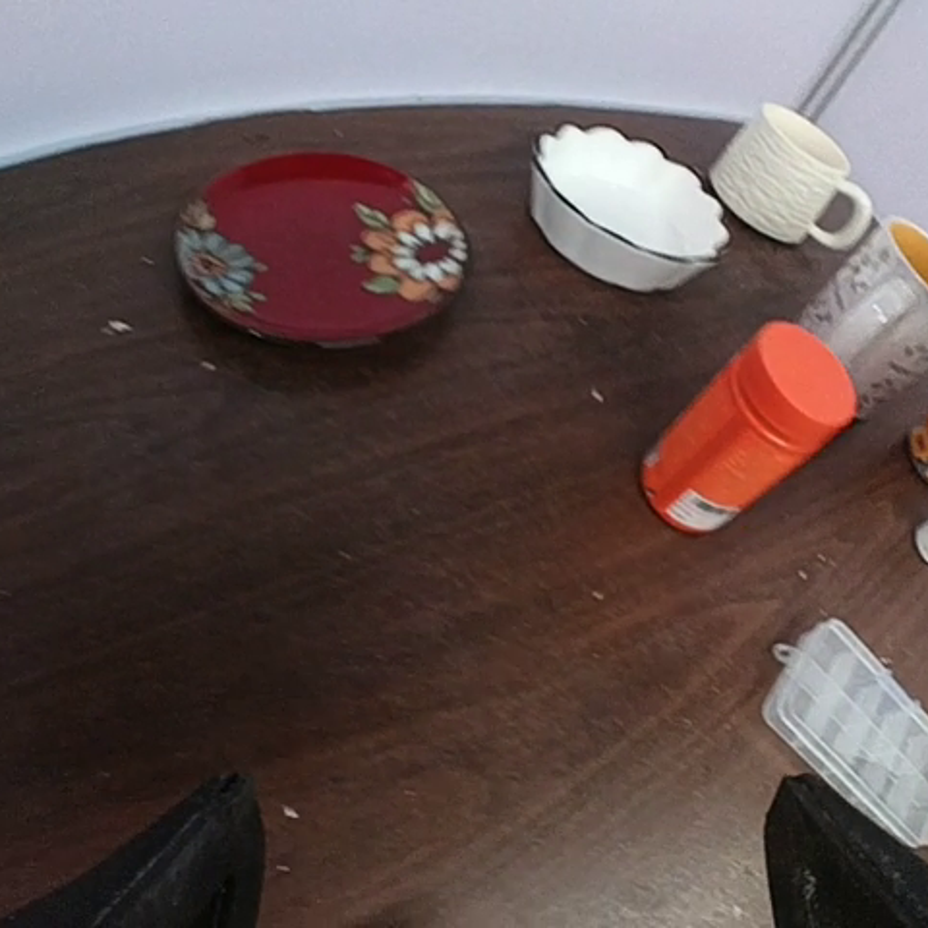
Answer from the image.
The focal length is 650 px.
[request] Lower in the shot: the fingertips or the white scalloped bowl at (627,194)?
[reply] the fingertips
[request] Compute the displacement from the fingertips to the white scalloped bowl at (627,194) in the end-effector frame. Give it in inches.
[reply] right by 3.1, then up by 3.9, then forward by 16.5
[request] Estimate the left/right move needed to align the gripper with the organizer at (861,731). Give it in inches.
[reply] right by 7.2
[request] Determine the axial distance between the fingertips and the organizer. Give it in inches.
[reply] 6.0
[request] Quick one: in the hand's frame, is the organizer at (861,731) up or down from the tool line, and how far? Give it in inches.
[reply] down by 6.0
